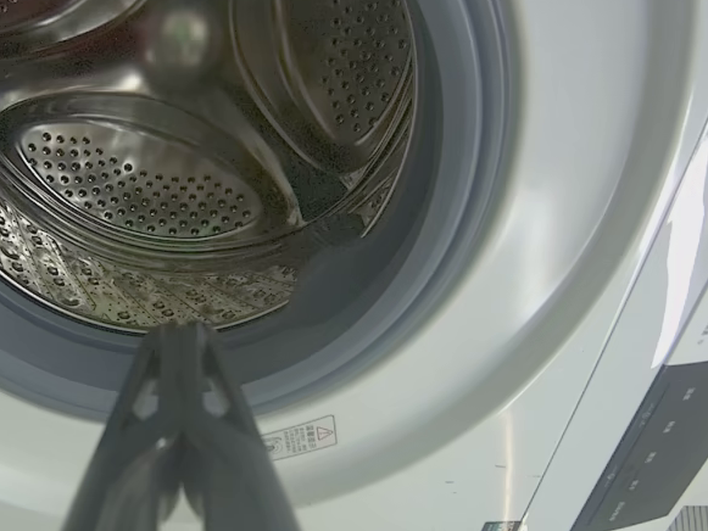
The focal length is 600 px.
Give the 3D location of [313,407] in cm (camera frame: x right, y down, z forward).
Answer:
(-2.5, 8.9, 37.8)

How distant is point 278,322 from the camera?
0.402m

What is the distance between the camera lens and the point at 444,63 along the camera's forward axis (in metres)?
0.292

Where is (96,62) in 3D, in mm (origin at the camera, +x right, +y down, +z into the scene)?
(-290, -237, 658)

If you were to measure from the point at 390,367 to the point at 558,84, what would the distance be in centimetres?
17.0

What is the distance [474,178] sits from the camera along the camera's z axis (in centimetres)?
32.3

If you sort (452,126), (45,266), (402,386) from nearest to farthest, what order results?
(452,126) < (402,386) < (45,266)

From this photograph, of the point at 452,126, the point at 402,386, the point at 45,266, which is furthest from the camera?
the point at 45,266

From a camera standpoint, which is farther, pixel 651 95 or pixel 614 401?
pixel 614 401

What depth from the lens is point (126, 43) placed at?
2.143 feet

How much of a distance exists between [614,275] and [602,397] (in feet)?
0.280

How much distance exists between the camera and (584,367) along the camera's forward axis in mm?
375

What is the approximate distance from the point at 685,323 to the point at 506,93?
170mm

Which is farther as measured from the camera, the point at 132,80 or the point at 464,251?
the point at 132,80

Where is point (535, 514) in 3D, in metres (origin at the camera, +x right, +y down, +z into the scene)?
(0.118, 0.167, 0.431)

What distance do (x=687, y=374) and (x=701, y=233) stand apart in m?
0.097

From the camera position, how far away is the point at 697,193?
0.336 meters

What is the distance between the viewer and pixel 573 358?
370 millimetres

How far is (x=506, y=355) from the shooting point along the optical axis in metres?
0.374

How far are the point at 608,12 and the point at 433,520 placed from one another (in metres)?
0.307

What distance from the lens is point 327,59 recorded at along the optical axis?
679mm

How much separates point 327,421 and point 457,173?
17.1cm

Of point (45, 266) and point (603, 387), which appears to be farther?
point (45, 266)
